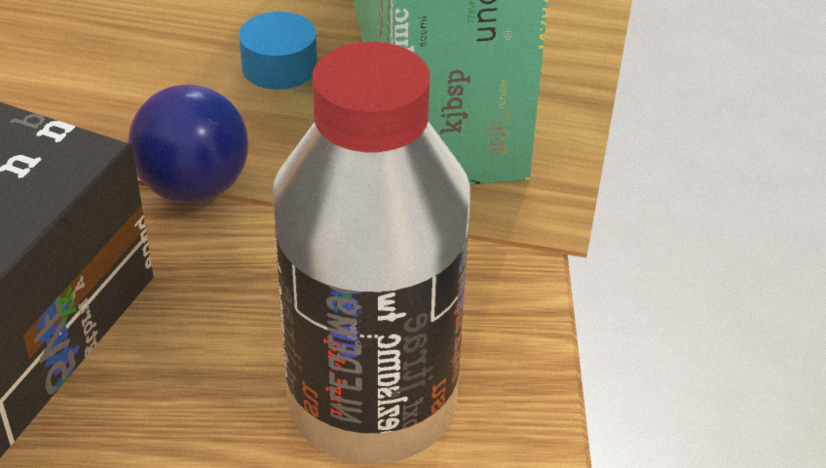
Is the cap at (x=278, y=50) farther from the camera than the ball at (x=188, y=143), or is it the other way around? The cap
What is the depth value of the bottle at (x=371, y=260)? About 34 centimeters
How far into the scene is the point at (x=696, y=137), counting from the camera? About 172 centimeters
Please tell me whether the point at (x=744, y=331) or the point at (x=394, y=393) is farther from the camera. The point at (x=744, y=331)
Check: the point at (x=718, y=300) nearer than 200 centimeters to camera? Yes
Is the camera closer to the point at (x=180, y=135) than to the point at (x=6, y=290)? No
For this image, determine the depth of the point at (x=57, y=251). About 40 centimeters
